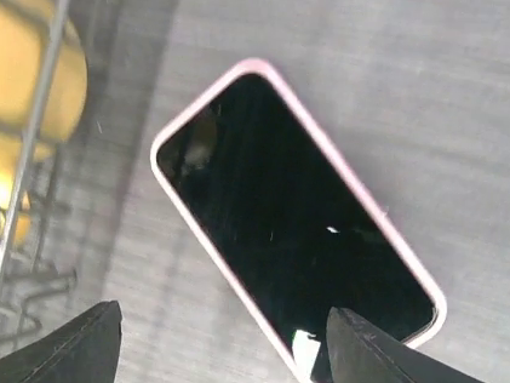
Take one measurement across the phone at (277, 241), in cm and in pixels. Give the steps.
True size: about 7.7 cm
Edges: (227, 278), (360, 181)
Size in the image = sqrt((360 - 227)^2 + (278 - 181)^2) = 165 px
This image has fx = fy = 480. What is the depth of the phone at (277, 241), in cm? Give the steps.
Distance from the camera = focal length * true size / size in the image = 480 * 7.7 / 165 = 22.4 cm
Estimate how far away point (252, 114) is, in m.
0.22
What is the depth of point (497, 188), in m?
0.21
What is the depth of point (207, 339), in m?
0.25
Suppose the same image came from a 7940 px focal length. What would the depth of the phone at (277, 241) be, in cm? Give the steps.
Distance from the camera = focal length * true size / size in the image = 7940 * 7.7 / 165 = 370.5 cm
